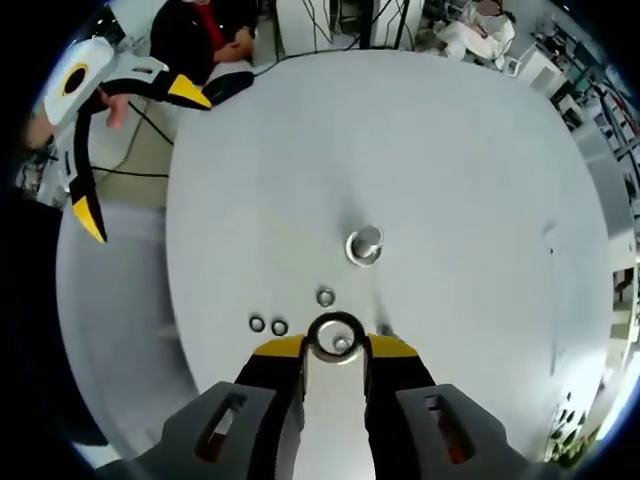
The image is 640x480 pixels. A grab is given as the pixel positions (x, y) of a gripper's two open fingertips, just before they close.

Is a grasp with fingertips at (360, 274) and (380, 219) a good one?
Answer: Yes

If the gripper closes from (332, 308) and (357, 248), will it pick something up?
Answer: No

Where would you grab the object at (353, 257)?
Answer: [[343, 248], [387, 240]]

